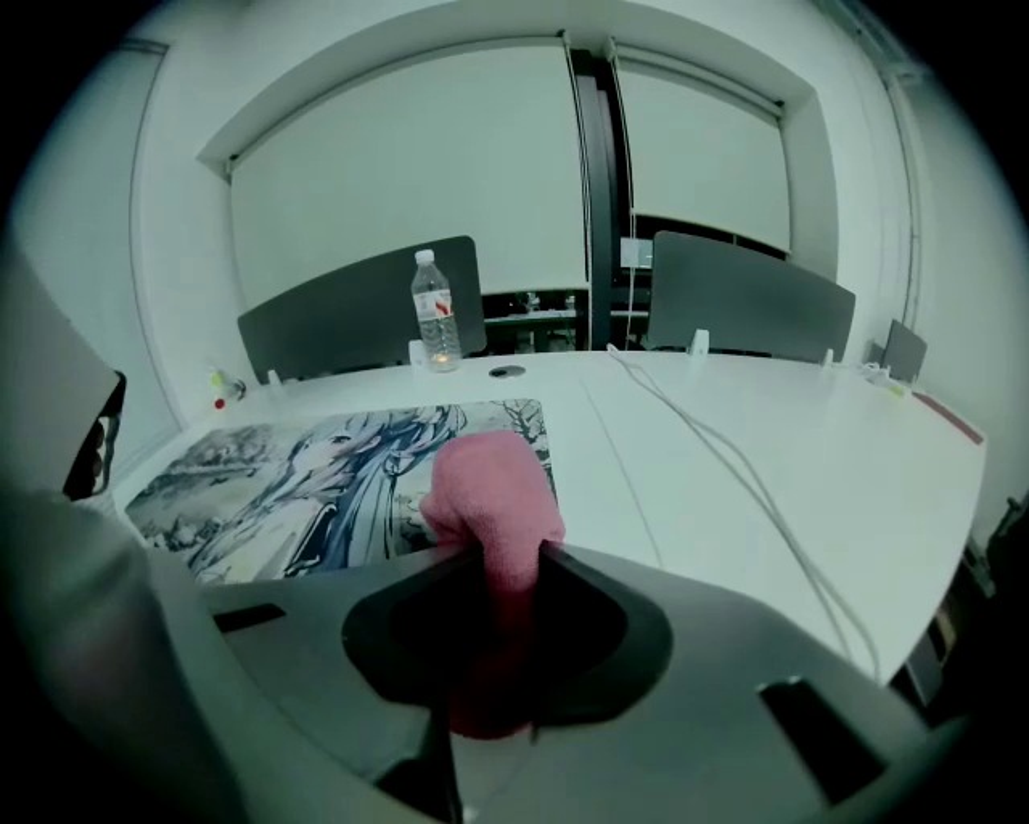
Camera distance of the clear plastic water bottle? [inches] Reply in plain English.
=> About 16 inches.
